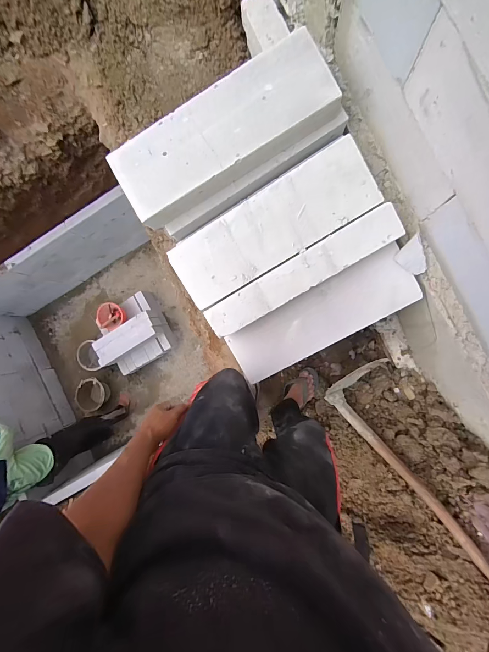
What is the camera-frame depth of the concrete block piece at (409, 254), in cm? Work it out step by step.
Edges: (396, 261), (420, 236)
Real span across the view ≈ 9.8 cm
Span in the image = sqrt((420 - 396)^2 + (261 - 236)^2) = 35 px
Focal length ≈ 320 px
Distance = focal length * real span / span in the image = 320 * 9.8 / 35 = 89.6 cm
